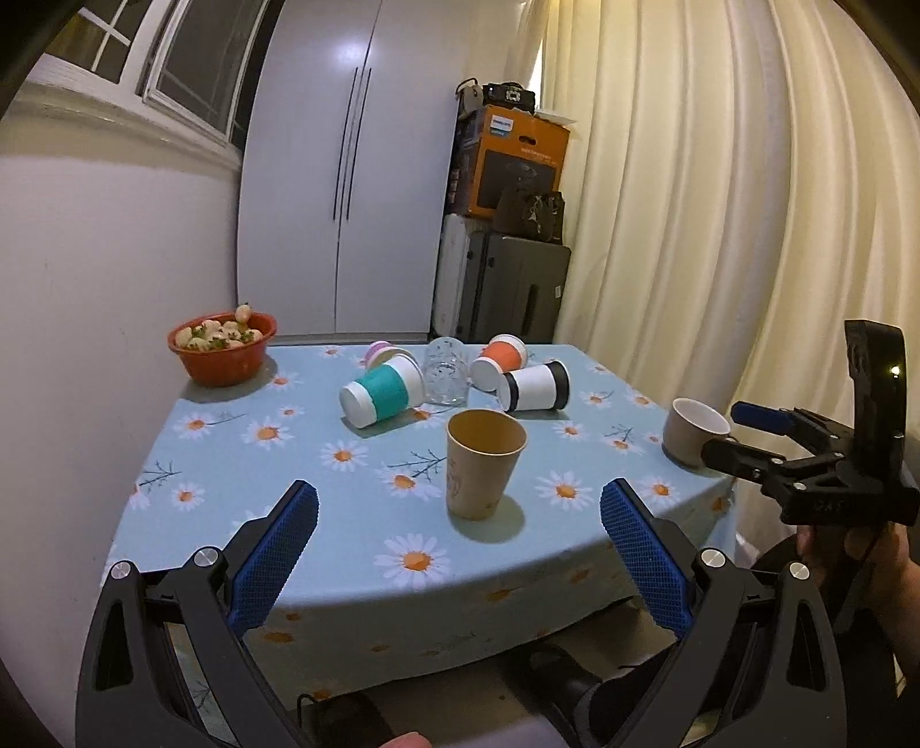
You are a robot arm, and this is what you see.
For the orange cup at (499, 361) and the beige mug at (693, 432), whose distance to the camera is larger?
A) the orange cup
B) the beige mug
A)
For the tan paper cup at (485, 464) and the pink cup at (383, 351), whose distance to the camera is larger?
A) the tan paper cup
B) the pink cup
B)
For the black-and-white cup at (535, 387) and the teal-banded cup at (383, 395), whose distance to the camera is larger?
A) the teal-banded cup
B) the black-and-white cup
B)
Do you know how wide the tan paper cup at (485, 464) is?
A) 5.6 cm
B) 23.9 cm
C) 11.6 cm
A)
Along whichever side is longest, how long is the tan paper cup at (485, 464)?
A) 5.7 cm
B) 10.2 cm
B)
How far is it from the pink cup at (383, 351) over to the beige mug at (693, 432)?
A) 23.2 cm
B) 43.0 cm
B)
